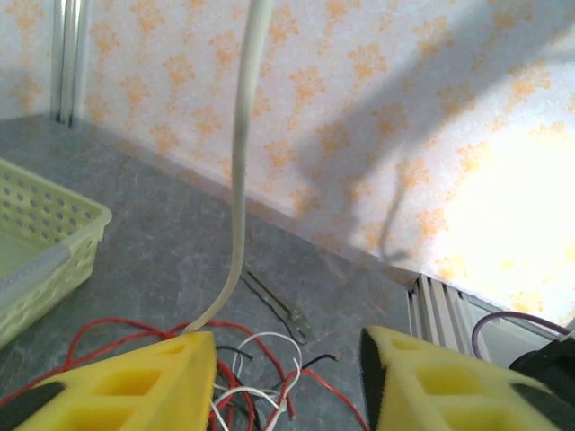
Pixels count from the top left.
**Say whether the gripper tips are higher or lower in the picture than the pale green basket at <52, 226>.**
In the picture, the gripper tips appear lower than the pale green basket at <52, 226>.

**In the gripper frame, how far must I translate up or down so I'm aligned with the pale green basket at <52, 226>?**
The gripper should go 90 millimetres down.

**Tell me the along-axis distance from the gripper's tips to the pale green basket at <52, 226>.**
Estimated 238 millimetres.

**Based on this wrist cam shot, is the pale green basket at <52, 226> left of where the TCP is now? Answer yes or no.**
yes

